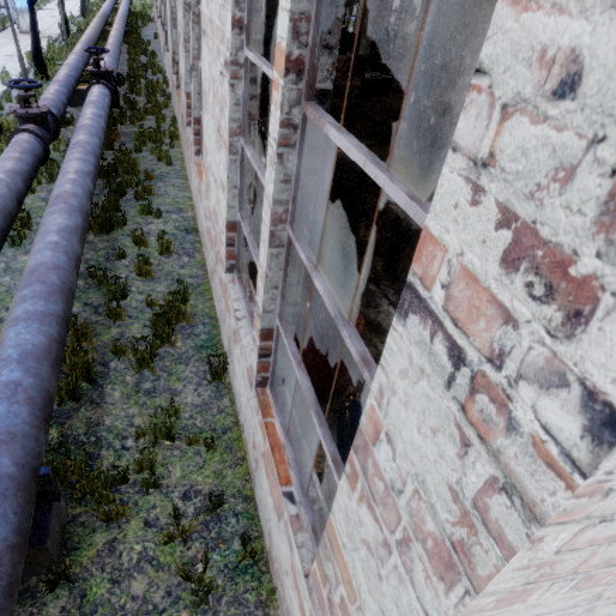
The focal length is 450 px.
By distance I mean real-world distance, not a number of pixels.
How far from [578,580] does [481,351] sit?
0.77m

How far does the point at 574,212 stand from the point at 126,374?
5407mm

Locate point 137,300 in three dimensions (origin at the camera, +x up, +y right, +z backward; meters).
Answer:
(0.09, -2.61, -6.67)

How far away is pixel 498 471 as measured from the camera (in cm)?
107

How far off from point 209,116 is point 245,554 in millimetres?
5260

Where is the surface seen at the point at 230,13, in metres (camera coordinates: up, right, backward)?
(2.55, -0.70, -4.11)

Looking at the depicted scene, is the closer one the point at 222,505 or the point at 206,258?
the point at 222,505

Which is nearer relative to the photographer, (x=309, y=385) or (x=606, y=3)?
(x=606, y=3)

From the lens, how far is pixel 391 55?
26554 millimetres

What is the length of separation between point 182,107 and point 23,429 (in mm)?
9928

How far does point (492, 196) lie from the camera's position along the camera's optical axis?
1.07 meters

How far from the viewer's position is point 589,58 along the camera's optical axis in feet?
2.78

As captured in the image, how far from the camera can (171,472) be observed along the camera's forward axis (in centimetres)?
440

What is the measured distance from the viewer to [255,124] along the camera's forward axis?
15.3ft

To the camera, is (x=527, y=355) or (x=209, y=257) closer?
(x=527, y=355)

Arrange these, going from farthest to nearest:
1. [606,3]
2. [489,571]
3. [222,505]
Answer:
[222,505] > [489,571] > [606,3]

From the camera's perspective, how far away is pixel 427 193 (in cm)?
695

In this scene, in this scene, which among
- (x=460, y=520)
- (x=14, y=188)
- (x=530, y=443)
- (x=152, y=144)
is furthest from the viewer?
(x=152, y=144)

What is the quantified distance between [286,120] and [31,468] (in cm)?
297

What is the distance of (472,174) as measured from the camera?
44.7 inches

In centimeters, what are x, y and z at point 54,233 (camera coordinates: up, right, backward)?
(91, -317, -543)

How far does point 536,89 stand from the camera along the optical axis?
955mm

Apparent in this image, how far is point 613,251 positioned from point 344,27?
33.3 metres
